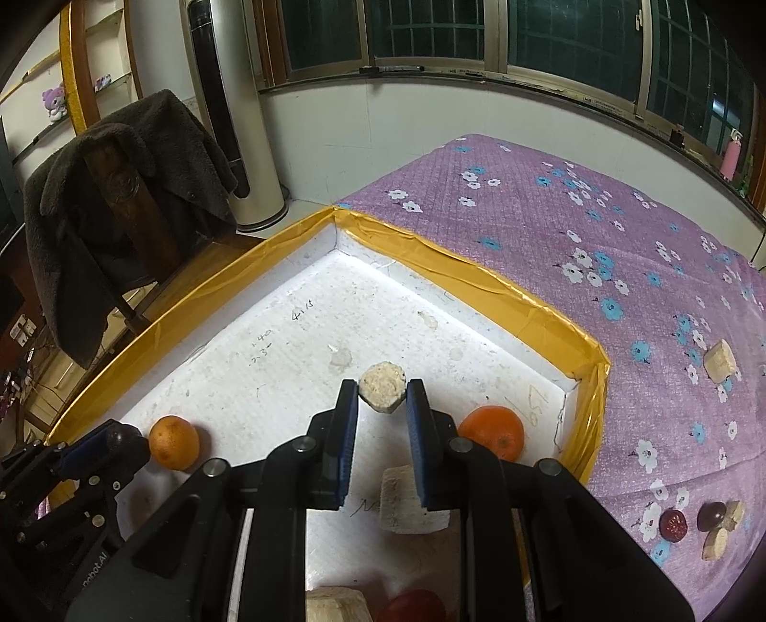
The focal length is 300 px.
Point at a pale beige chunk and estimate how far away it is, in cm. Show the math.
Pixel: (381, 387)
Edges: (367, 404), (402, 368)
Span in pixels = sqrt((402 - 367)^2 + (404 - 368)^2) = 50 px
Physical span: about 2.0 cm
Depth = focal length * physical span / span in pixels = 300 * 2.0 / 50 = 12.0 cm
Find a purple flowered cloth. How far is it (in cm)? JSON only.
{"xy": [598, 229], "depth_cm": 26.2}
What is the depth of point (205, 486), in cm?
5.3
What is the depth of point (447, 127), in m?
1.019
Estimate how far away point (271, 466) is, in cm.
6.4
